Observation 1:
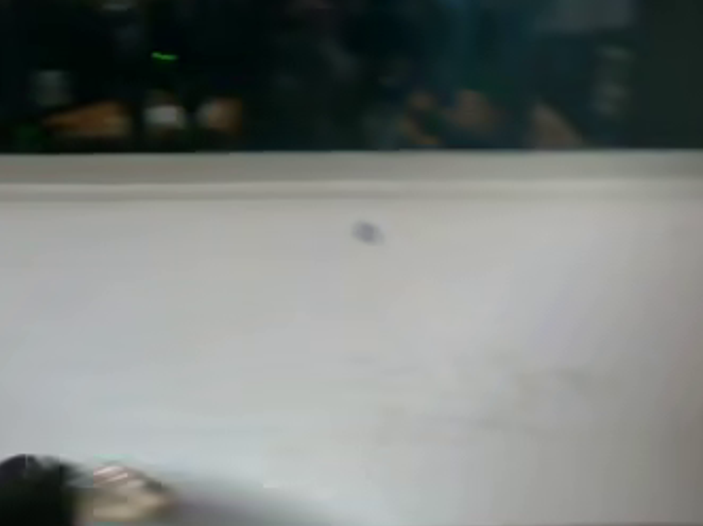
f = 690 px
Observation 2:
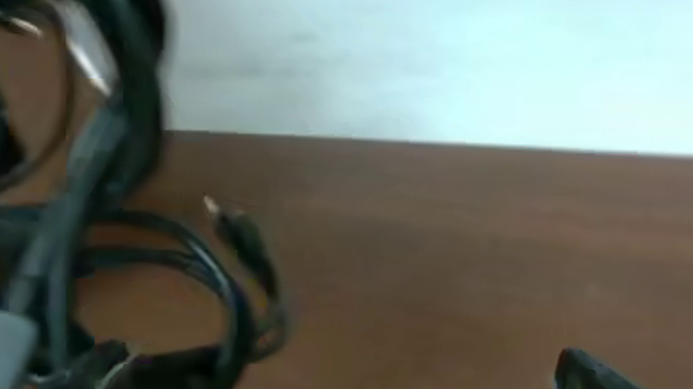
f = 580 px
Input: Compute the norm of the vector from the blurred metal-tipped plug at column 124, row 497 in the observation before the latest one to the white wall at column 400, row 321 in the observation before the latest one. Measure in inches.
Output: 14
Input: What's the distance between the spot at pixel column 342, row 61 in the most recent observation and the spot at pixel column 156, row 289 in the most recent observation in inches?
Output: 15
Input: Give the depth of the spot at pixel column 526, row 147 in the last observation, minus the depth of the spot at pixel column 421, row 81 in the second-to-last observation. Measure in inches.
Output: 5
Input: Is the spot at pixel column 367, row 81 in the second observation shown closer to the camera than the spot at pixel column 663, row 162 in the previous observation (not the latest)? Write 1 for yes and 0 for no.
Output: 0
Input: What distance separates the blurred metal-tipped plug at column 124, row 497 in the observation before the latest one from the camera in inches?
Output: 28
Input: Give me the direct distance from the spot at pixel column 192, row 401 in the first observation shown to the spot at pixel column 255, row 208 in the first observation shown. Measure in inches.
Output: 8
